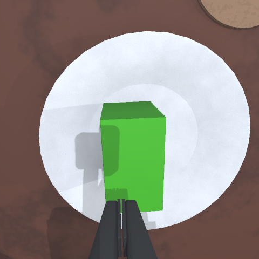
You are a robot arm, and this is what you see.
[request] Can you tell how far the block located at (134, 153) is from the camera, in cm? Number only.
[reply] 15.0
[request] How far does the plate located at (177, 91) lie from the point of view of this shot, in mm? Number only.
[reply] 201
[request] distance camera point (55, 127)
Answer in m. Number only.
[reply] 0.188
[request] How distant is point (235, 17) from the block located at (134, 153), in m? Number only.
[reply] 0.152
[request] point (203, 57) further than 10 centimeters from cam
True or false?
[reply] true
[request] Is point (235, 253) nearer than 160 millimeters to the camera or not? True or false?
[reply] false
